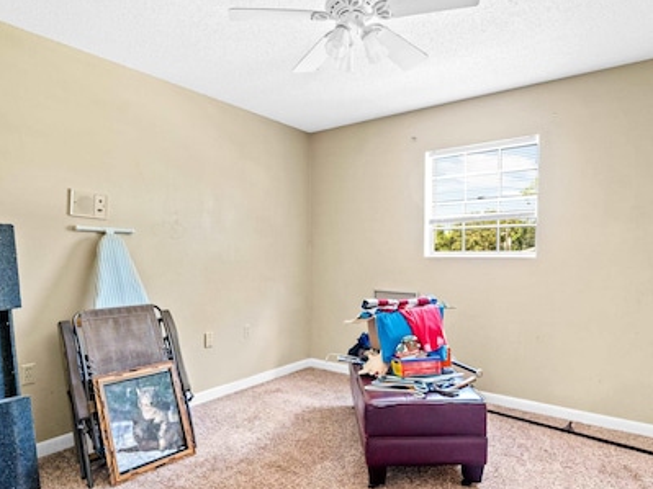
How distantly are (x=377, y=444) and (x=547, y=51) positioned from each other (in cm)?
251

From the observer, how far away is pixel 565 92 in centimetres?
314

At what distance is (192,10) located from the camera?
233cm

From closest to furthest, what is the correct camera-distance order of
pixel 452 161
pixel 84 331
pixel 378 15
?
pixel 378 15 → pixel 84 331 → pixel 452 161

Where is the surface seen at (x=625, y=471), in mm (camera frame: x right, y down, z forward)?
(1626, 1233, 2355)

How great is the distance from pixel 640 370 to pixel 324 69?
9.47 feet

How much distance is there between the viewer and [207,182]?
3612mm

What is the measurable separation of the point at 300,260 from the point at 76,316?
2290 millimetres

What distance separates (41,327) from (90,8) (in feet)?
5.85

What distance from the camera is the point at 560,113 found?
3153 millimetres

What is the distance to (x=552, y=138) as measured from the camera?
3.19 m

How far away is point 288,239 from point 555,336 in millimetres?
2466

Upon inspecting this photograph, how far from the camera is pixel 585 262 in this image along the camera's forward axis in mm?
3053

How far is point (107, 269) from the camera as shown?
2876 mm

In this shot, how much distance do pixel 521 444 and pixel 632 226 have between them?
5.19ft

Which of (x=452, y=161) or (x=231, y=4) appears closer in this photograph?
(x=231, y=4)

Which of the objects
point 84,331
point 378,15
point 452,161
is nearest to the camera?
point 378,15

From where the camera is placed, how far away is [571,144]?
311 centimetres

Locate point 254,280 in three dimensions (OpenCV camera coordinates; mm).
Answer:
(-639, 326, 4021)

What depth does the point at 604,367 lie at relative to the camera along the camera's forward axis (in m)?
2.97

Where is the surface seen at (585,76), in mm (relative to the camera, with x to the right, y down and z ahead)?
(1802, -1170, 3062)

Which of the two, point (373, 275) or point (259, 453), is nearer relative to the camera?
point (259, 453)

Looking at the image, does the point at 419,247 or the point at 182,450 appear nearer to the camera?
the point at 182,450
